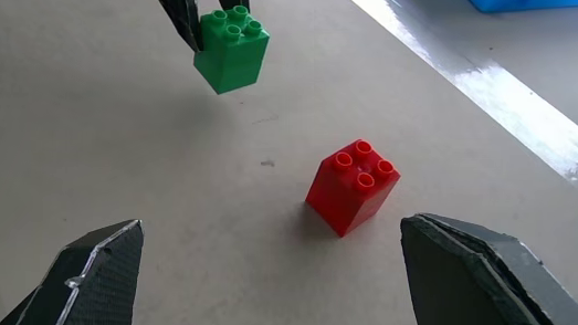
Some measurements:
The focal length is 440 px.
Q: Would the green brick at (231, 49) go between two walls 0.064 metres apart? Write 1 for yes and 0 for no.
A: 1
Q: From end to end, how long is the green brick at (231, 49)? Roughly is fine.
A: Approx. 0.05 metres.
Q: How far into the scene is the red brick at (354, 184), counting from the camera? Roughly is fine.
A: Approx. 0.21 metres.
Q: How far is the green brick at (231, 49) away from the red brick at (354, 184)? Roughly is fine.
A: Approx. 0.10 metres.
